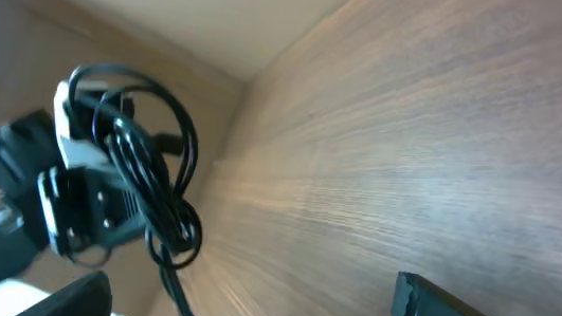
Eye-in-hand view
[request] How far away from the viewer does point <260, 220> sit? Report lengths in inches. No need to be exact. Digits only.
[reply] 21
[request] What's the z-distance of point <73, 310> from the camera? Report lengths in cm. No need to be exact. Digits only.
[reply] 7
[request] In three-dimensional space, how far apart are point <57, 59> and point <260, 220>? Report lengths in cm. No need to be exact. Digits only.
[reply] 79
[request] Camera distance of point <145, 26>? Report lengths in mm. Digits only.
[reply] 957
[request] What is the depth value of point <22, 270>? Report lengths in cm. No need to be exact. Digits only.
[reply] 30
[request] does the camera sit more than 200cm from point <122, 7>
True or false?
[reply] false
